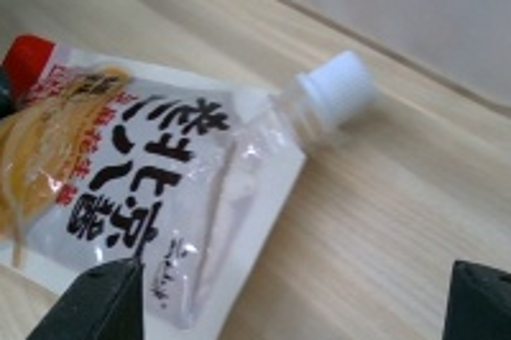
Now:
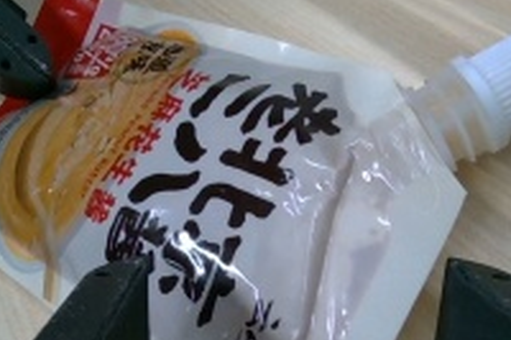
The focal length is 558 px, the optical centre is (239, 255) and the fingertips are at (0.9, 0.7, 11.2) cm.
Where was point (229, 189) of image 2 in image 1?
[153, 170]
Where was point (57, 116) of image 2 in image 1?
[20, 129]
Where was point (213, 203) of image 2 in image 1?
[144, 181]
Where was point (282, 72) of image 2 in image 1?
[190, 93]
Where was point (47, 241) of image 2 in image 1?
[17, 224]
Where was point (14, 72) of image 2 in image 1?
out of view
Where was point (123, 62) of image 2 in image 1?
[72, 88]
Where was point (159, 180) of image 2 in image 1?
[108, 171]
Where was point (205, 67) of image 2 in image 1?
[134, 90]
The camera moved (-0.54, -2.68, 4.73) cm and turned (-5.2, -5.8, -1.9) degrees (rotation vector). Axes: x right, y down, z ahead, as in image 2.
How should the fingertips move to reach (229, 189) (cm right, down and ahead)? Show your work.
Match in image 1: (153, 170)
Lens distortion: small
With the camera's turn undone = (153, 170) rotated by (5.2, 5.8, 1.9) degrees = (213, 117)
Disparity in y = 117 - 189 = -72 px
Pixels from centre = 117 - 255 = -138 px
Depth = (focal length · move down - pixels from centre · move ahead) / disparity = (558 · (-2.68) - (-138) · 4.73) / (-72) = (-1495.44 - (-652.74)) / (-72) = -842.7 / (-72) = 11.7 cm
Right of the camera = (x - centre x) · depth / focal length = (229 - 239) · 11.7 / 558 = -0.2 cm
Down from the camera = (y - centre y) · depth / focal length = (189 - 255) · 11.7 / 558 = -1.4 cm
From the fingertips = (right, down, depth) - fingertips = (-0.2, -1.4, 11.7) - (0.9, 0.7, 11.2) = (-1.1, -2.1, 0.5) cm
Would closing now pinch that exact spot? maybe
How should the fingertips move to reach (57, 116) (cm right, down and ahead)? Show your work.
Match in image 1: (20, 129)
Lens distortion: small
With the camera's turn undone = (20, 129) rotated by (5.2, 5.8, 1.9) degrees = (83, 73)
Disparity in y = 73 - 116 = -43 px
Pixels from centre = 73 - 255 = -182 px
Depth = (focal length · move down - pixels from centre · move ahead) / disparity = (558 · (-2.68) - (-182) · 4.73) / (-43) = (-1495.44 - (-860.86)) / (-43) = -634.58 / (-43) = 14.8 cm
Right of the camera = (x - centre x) · depth / focal length = (57 - 239) · 14.8 / 558 = -4.8 cm
Down from the camera = (y - centre y) · depth / focal length = (116 - 255) · 14.8 / 558 = -3.7 cm
From the fingertips = (right, down, depth) - fingertips = (-4.8, -3.7, 14.8) - (0.9, 0.7, 11.2) = (-5.7, -4.4, 3.6) cm
Would closing now pinch that exact spot? no
